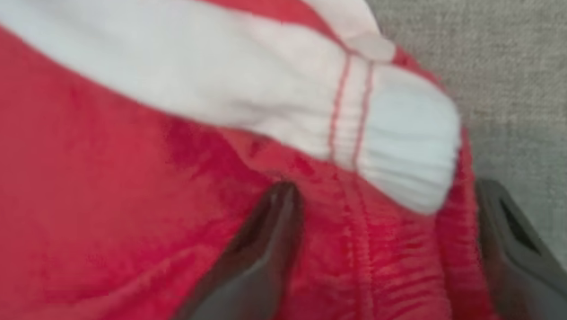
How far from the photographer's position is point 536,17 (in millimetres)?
86

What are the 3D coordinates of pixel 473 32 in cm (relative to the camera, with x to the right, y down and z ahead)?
(4.1, -2.8, 9.0)

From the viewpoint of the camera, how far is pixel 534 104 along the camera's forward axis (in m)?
0.086

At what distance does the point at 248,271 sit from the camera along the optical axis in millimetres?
82

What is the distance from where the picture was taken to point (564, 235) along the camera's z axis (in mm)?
85

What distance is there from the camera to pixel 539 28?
85mm

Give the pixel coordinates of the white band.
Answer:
(402, 146)

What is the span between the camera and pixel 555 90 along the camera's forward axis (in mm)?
85

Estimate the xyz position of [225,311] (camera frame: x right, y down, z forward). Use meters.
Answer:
(-0.009, 0.025, 0.076)

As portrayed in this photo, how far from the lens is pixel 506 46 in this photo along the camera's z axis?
0.088 m

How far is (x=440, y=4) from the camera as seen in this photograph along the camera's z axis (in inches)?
3.63

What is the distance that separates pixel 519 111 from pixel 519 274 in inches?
1.37
